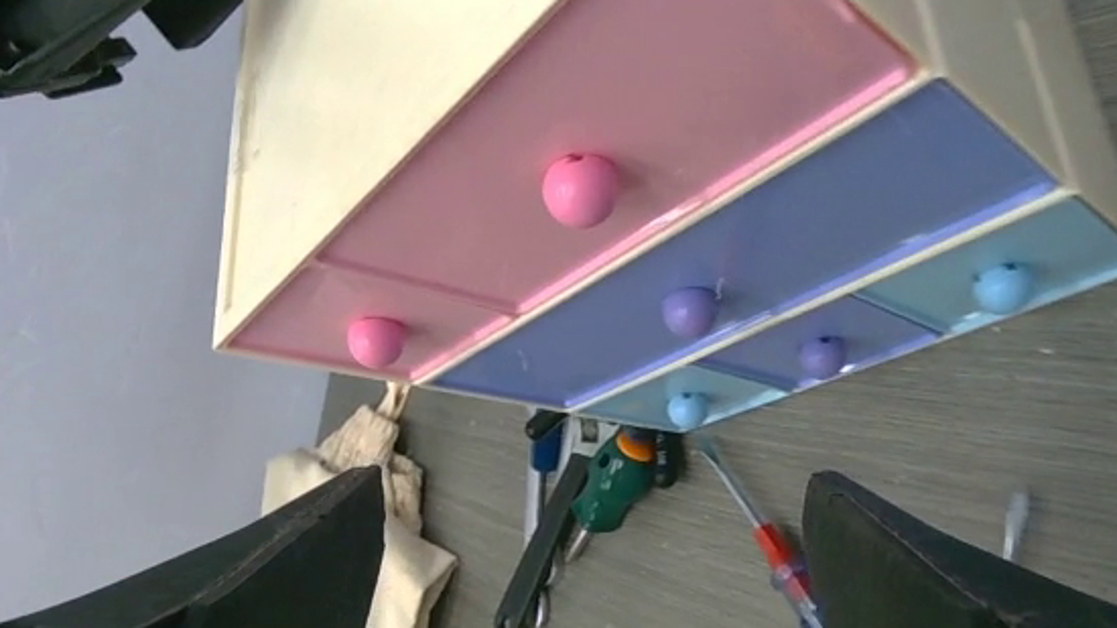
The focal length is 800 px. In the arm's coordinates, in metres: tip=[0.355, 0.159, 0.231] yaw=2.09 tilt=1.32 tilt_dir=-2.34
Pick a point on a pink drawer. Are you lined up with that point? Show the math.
Pink drawer: at (303, 324)
Spot straight below the gripper: (1037, 564)
Offset right in the image ≈ -0.142 m
Offset up in the image ≈ 0.076 m
Image right, in the arm's axes = (cos(yaw), sin(yaw)) = (cos(2.09), sin(2.09)) = (-0.496, 0.868)
Image up, in the arm's axes = (-sin(yaw), cos(yaw)) = (-0.868, -0.496)
Move = offset right × image right + offset up × image up = -0.142 × (-0.496, 0.868) + 0.076 × (-0.868, -0.496) = (0.004, -0.161) m
New position = tip + move = (0.355, 0.159) + (0.004, -0.161) = (0.359, -0.002) m
Length of the move = √(0.004² + (-0.161)²) = 0.161 m
Lined up (within 0.02 m)? 0.161 ≥ 0.02, so no
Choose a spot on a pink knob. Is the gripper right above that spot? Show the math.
Pink knob: at (579, 185)
Spot straight below the gripper: (1037, 564)
Offset right in the image ≈ -0.017 m
Offset up in the image ≈ 0.078 m
Image right, in the arm's axes = (cos(yaw), sin(yaw)) = (cos(2.09), sin(2.09)) = (-0.496, 0.868)
Image up, in the arm's axes = (-sin(yaw), cos(yaw)) = (-0.868, -0.496)
Move = offset right × image right + offset up × image up = -0.017 × (-0.496, 0.868) + 0.078 × (-0.868, -0.496) = (-0.059, -0.053) m
New position = tip + move = (0.355, 0.159) + (-0.059, -0.053) = (0.296, 0.106) m
Length of the move = √((-0.059)² + (-0.053)²) = 0.079 m
Lined up (within 0.02 m)? 0.079 ≥ 0.02, so no
